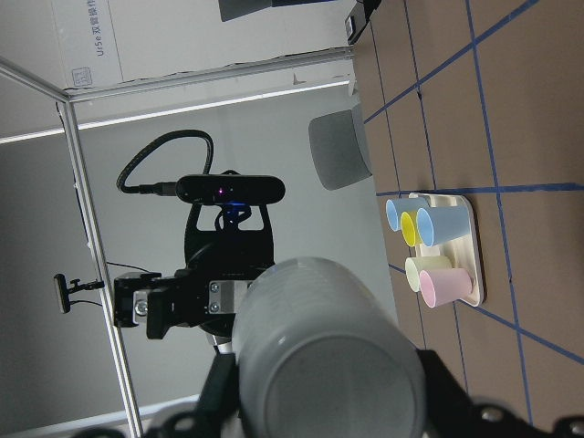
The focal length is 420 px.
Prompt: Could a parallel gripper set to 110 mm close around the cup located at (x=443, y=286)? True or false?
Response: True.

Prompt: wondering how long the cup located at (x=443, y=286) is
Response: 99 mm.

